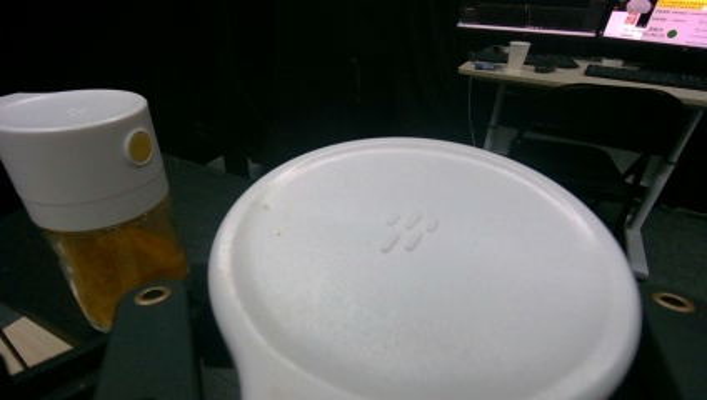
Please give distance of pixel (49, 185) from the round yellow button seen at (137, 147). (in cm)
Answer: 3.4 centimetres
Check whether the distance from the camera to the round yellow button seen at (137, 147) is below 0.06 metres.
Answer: No
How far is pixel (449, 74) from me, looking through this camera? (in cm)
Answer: 240.0 centimetres
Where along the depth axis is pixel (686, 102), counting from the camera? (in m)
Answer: 1.441 metres
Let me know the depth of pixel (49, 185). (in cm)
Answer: 13.9 centimetres
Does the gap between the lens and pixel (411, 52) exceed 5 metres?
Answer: No
